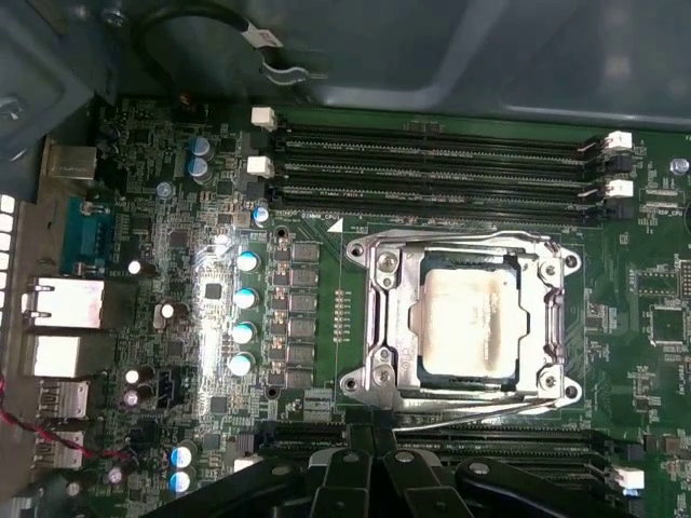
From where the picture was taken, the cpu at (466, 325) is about 17.6 centimetres away.
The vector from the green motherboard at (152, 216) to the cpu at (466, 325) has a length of 14.0 centimetres.
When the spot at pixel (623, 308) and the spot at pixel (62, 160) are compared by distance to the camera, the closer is the spot at pixel (62, 160).
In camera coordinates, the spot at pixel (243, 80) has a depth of 17.3 centimetres.
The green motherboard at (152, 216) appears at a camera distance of 18.2 centimetres.
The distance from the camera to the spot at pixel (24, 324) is 14.5 centimetres.
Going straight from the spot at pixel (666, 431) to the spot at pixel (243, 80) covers 23.5 centimetres.
